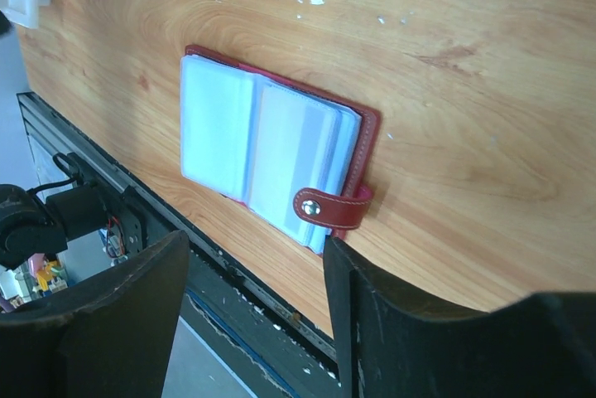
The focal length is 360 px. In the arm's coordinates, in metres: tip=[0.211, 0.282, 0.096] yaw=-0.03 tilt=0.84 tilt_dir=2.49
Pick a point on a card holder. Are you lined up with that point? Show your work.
Card holder: at (276, 140)
Spot straight below the gripper: (325, 200)
Gap right in the image ≈ -0.053 m
Gap up in the image ≈ 0.018 m
Image right, in the arm's axes = (cos(yaw), sin(yaw)) = (cos(-0.03), sin(-0.03)) = (1.000, -0.030)
Image up, in the arm's axes = (-sin(yaw), cos(yaw)) = (0.030, 1.000)
Move = gap right · image right + gap up · image up = -0.053 · (1.000, -0.030) + 0.018 · (0.030, 1.000) = (-0.052, 0.020) m
Target = tip + move = (0.211, 0.282) + (-0.052, 0.020) = (0.159, 0.302) m
Length of the move = √((-0.052)² + 0.020²) = 0.056 m
Lined up (within 0.02 m)? 0.056 ≥ 0.02, so no
